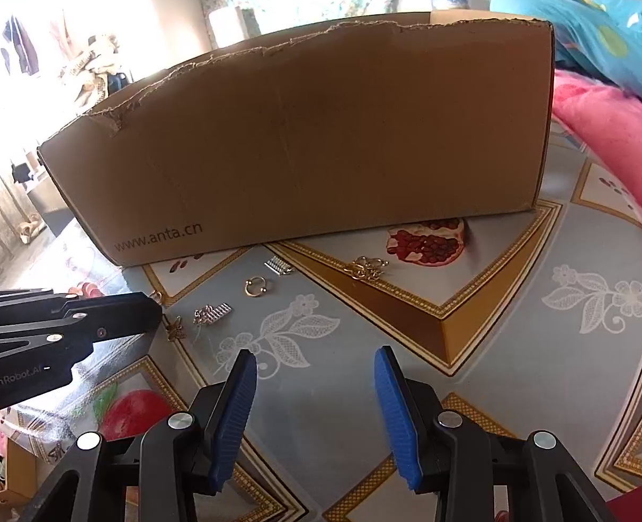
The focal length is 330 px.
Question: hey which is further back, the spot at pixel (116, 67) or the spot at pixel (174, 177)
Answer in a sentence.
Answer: Comparing how far the spot at pixel (116, 67) and the spot at pixel (174, 177) are from the camera, the farther is the spot at pixel (116, 67).

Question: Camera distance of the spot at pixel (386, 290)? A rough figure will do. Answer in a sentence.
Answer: In camera coordinates, the spot at pixel (386, 290) has a depth of 0.15 meters.

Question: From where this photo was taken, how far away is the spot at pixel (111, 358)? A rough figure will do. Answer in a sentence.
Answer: From the lens, the spot at pixel (111, 358) is about 0.15 meters away.

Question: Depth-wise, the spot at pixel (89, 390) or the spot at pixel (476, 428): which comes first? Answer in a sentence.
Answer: Of the spot at pixel (89, 390) and the spot at pixel (476, 428), nearest the camera position is the spot at pixel (476, 428).

